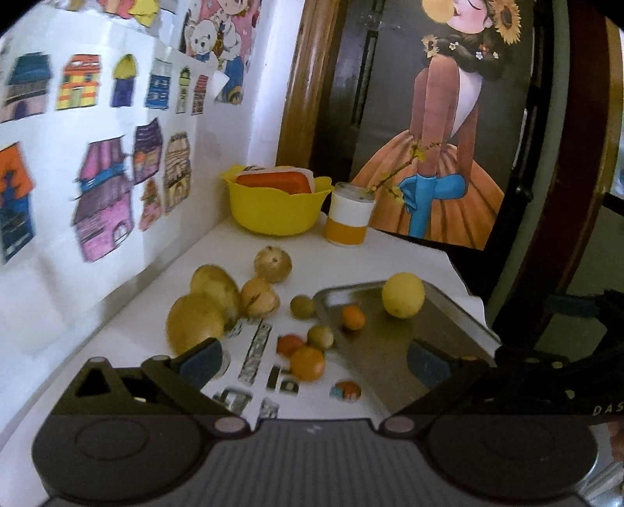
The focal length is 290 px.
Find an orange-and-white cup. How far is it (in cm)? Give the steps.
Location: (351, 206)
Edges: (339, 245), (357, 187)
Span in the image = √((357 − 339)² + (245 − 187)²) = 61 px
Real span ≈ 11.2 cm
Depth = focal length × real span ÷ span in the image = 290 × 11.2 ÷ 61 = 53.2 cm
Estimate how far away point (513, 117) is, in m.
0.739
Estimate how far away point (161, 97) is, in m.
0.243
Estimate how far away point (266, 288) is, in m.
0.302
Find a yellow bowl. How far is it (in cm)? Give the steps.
Location: (263, 210)
Edges: (229, 197), (320, 208)
Span in the image = √((320 − 229)² + (208 − 197)²) = 92 px
Real span ≈ 16.2 cm
Depth = focal length × real span ÷ span in the image = 290 × 16.2 ÷ 92 = 51.1 cm
